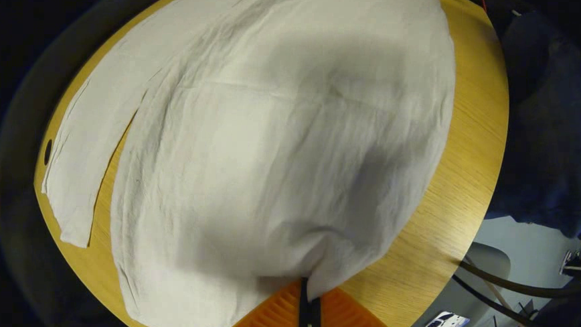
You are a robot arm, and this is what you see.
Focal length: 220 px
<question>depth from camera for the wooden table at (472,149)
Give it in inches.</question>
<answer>~4.6in</answer>
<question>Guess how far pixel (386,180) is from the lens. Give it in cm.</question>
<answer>~12.1cm</answer>
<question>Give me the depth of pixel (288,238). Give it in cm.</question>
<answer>~12.6cm</answer>
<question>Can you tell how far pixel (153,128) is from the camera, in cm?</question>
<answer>~15.0cm</answer>
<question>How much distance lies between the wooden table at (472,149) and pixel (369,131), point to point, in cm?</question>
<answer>~8.5cm</answer>
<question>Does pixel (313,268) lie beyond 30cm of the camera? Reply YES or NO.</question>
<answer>NO</answer>
